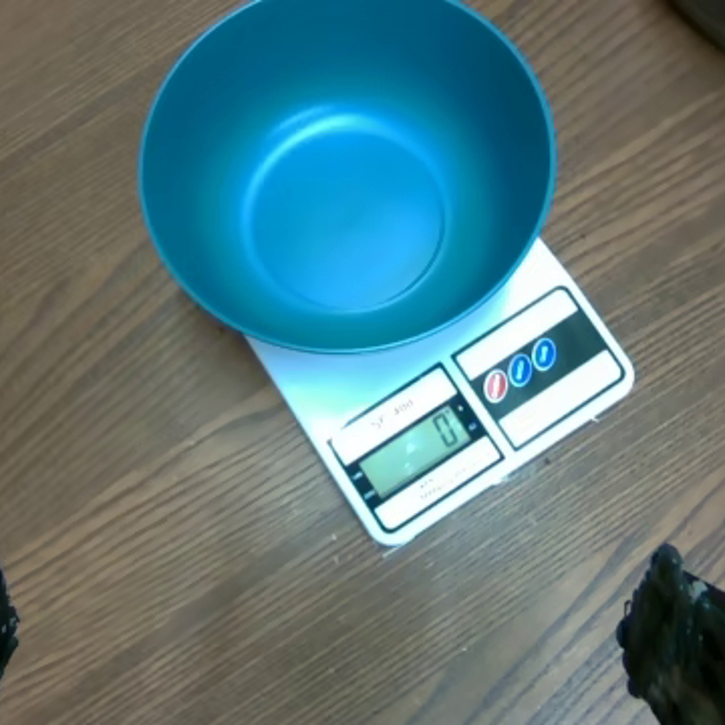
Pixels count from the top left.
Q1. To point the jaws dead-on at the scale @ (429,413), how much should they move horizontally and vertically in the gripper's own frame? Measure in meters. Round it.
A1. The gripper should go 0.05 m right and 0.09 m down.

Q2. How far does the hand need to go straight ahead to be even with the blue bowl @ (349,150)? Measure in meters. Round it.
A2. Something like 0.28 m.

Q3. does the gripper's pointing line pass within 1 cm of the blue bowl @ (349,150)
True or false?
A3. false

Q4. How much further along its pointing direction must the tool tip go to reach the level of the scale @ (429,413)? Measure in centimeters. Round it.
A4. 20 cm more.

